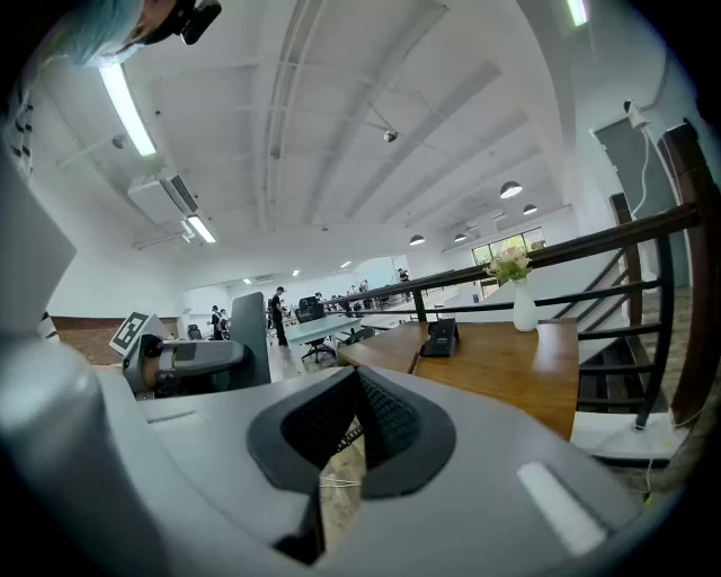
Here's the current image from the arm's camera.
Camera-wise, the handset at column 441, row 339 or the spot at pixel column 423, row 322, which is closer?
Answer:
The closer one is the handset at column 441, row 339.
Camera-wise, the spot at pixel column 371, row 211 or the spot at pixel column 367, row 178, which is closer?
Answer:
The closer one is the spot at pixel column 367, row 178.
Camera-wise, the spot at pixel column 381, row 228 or the spot at pixel column 305, row 167, which is closer?
Answer:
The closer one is the spot at pixel column 305, row 167.
Camera-wise, the spot at pixel column 250, row 219 or the spot at pixel column 306, row 212, which is closer?
Answer:
The closer one is the spot at pixel column 250, row 219.
Say how far the handset at column 441, row 339 is from the spot at pixel column 367, row 178. In metres, please.
Answer:
My estimate is 4.49 m.
Estimate how far the spot at pixel column 371, row 211 lies from the spot at pixel column 305, row 167 in the physical scene. In metres, please.
Answer:
Roughly 2.72 m.
